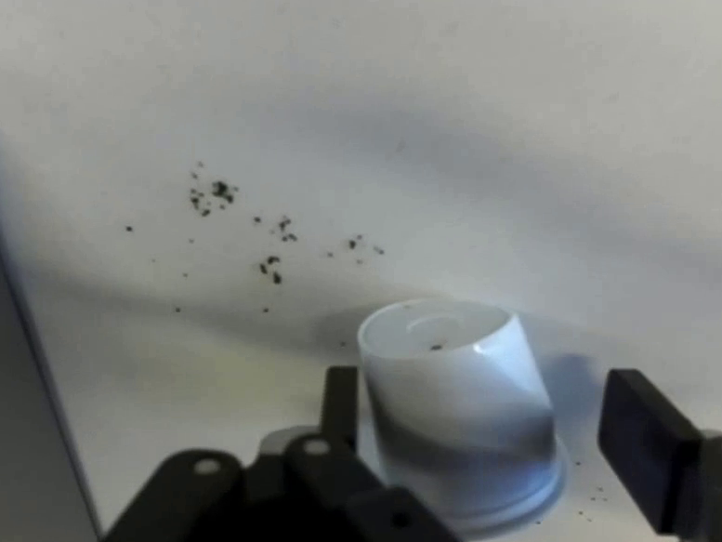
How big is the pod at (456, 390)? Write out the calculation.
Actual size ≈ 5.8 cm
Edge pixels: (435, 301), (492, 536)
Size in pixels = √((492 - 435)² + (536 - 301)²) = 242 px
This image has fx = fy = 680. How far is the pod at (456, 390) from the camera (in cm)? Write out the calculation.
Distance from the camera = focal length × actual size / size in pixels = 680 × 5.8 / 242 = 16.3 cm
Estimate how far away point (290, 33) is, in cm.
14.3
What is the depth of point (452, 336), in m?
0.155
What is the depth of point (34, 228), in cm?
18.0
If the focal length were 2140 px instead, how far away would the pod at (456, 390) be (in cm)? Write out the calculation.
Distance from the camera = focal length × actual size / size in pixels = 2140 × 5.8 / 242 = 51.3 cm
